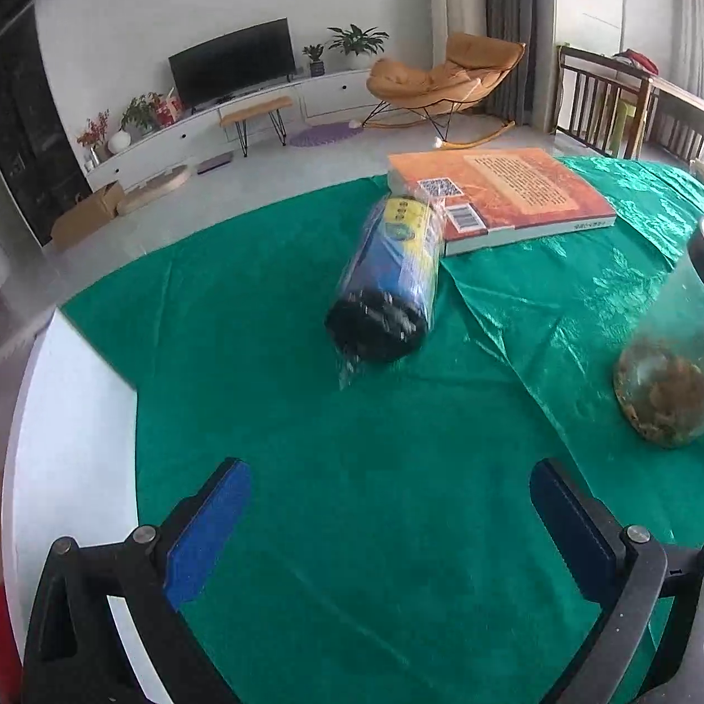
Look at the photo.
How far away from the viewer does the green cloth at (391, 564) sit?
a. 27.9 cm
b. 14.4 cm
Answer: b. 14.4 cm
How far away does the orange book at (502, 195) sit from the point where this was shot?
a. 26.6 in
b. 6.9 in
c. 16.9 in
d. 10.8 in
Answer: d. 10.8 in
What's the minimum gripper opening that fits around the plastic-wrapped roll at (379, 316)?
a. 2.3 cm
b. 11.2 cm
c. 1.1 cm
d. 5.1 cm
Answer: d. 5.1 cm
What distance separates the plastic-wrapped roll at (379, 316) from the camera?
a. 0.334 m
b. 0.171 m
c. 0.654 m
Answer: b. 0.171 m
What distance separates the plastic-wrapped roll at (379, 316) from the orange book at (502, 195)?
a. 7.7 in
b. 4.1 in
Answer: a. 7.7 in
